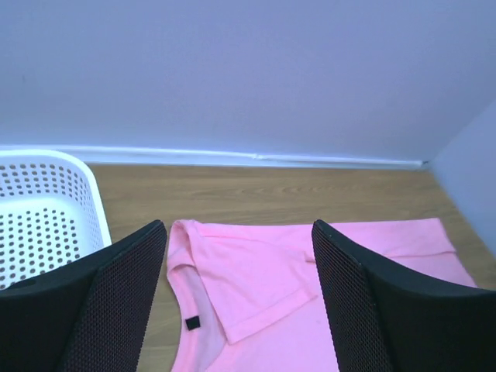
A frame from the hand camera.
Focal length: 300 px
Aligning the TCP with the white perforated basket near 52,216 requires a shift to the left.
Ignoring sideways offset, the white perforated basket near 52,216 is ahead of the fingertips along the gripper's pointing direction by 170 millimetres.
